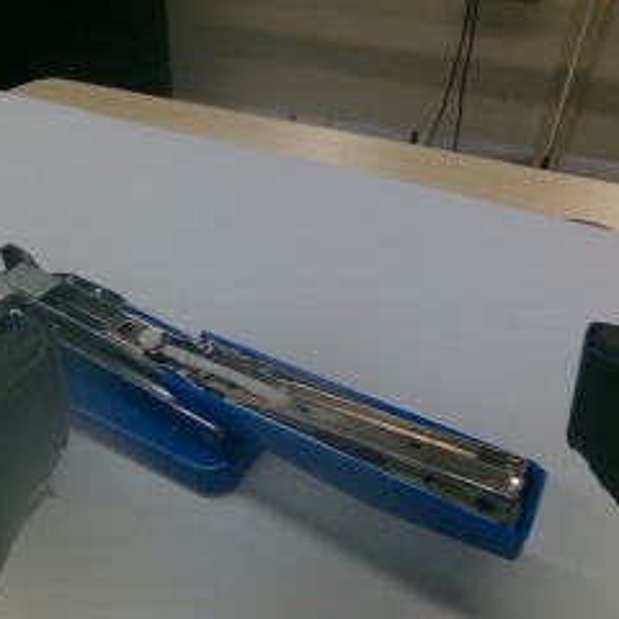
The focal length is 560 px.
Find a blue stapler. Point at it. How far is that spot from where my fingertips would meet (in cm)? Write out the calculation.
Where the fingertips would meet: at (309, 341), depth ≈ 11.2 cm
Blue stapler: at (184, 398), depth ≈ 18.1 cm
Ahead = object depth - fingertip depth = 18.1 - 11.2 = 6.9 cm
Right of the fingertips ≈ -3.5 cm
Down from the fingertips ≈ 2.2 cm
Total distance = √(ahead² + right² + down²) = √(6.9² + (-3.5)² + 2.2²) = 8.0 cm
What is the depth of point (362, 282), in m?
0.26
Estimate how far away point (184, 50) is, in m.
1.58
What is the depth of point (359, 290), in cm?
25.9
